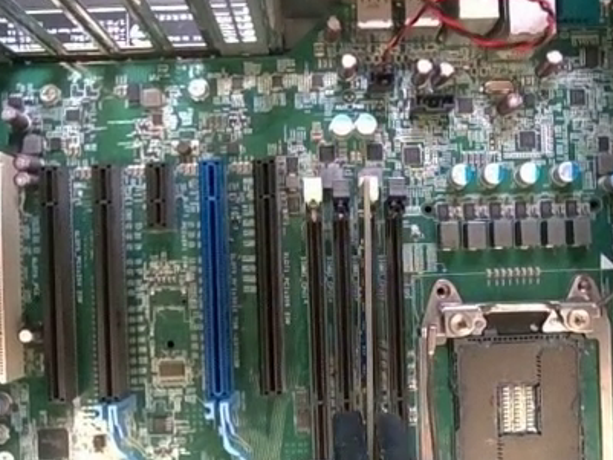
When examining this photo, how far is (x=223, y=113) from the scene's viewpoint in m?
0.242

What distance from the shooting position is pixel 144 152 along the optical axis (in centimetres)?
24.1

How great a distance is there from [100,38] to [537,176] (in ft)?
0.566

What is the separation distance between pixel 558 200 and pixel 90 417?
0.204 meters

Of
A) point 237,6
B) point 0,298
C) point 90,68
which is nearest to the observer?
point 237,6

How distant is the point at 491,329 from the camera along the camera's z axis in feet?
0.762

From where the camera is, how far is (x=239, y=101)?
0.796 ft

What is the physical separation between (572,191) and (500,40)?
6.6 centimetres

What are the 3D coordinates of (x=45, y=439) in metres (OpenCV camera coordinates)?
(-0.103, 0.082, 0.233)

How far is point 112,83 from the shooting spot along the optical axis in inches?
9.59

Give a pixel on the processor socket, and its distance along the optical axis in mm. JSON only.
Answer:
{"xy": [518, 402], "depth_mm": 231}

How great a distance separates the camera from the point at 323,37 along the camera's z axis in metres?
0.244

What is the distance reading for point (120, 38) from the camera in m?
0.231

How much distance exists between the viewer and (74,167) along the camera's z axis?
0.791 ft

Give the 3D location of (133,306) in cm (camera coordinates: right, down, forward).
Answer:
(-6.8, 3.0, 23.7)

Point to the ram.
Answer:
(370, 277)

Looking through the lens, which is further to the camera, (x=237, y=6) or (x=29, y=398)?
(x=29, y=398)

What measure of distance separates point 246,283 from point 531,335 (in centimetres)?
11.3
